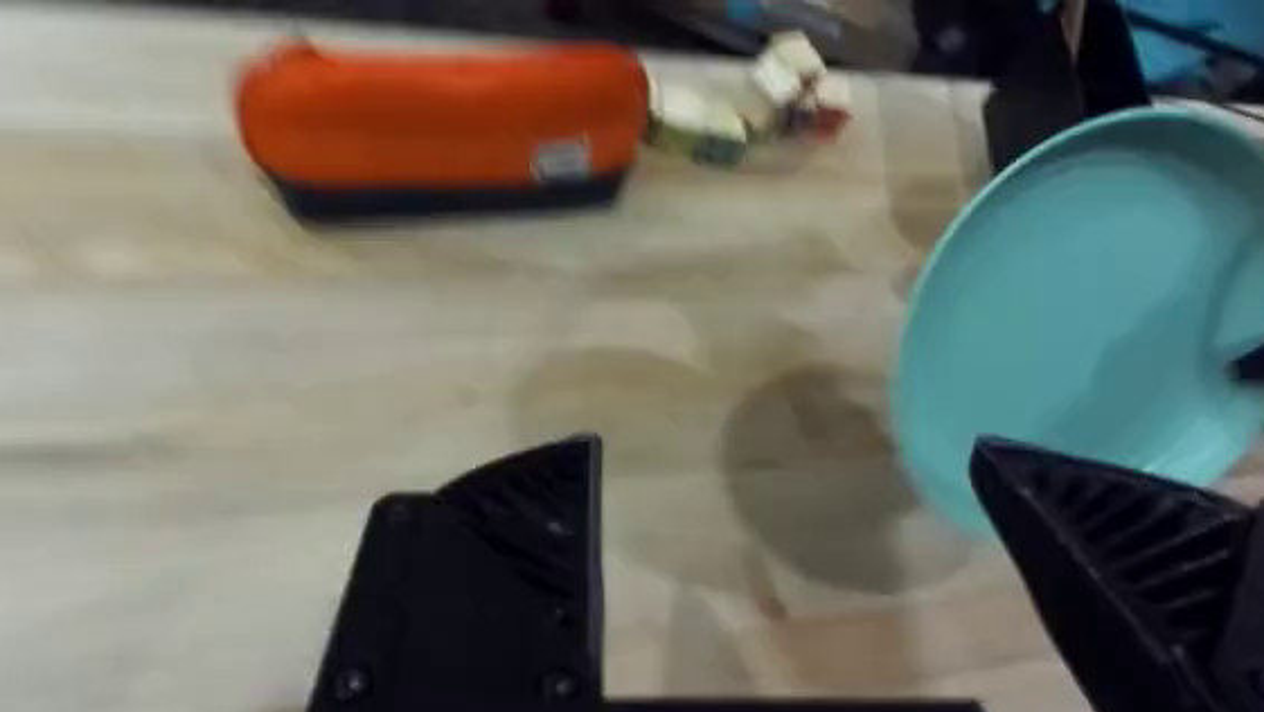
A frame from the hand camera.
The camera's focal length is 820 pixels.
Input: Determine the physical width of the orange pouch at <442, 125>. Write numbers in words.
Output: Nine centimetres
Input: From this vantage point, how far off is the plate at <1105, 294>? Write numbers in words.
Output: Thirty-three centimetres
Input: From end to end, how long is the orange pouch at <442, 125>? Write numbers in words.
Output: Twenty-three centimetres
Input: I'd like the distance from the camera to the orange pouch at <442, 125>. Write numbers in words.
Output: Forty-four centimetres
